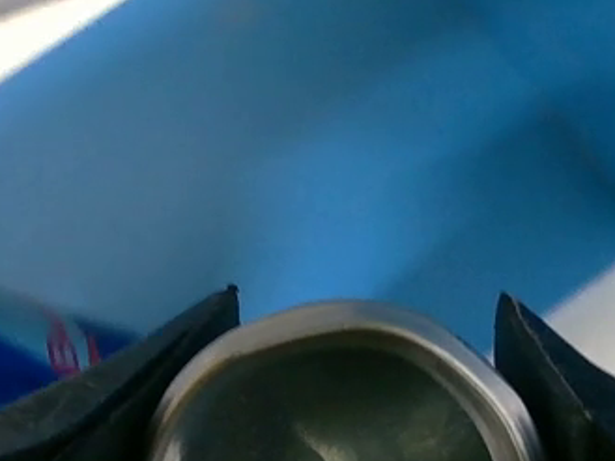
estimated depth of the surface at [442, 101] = 25.2 cm
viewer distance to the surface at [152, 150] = 27.2 cm
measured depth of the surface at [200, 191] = 26.3 cm
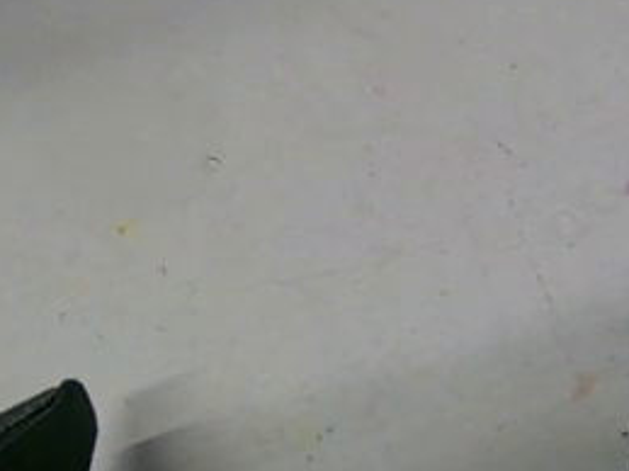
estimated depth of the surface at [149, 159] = 19.9 cm
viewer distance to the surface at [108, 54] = 21.7 cm
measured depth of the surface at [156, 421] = 16.8 cm
